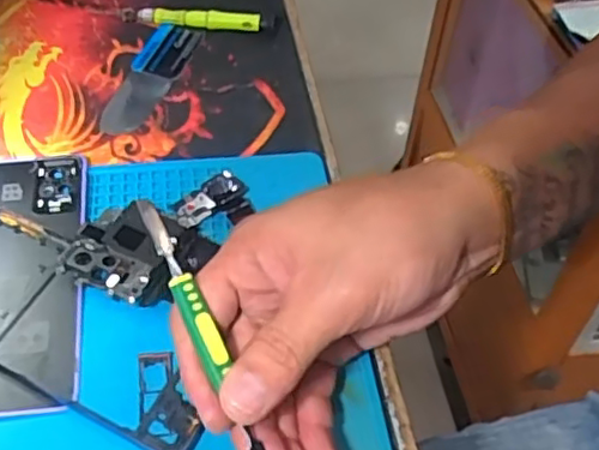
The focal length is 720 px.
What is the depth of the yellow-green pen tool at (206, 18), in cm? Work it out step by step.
Edges: (123, 17), (274, 23)
Real span parallel to the image plane ≈ 10.8 cm
Span in pixels = √((274 − 123)² + (23 − 17)²) = 151 px
Depth = focal length × real span ÷ span in pixels = 720 × 10.8 ÷ 151 = 51.5 cm
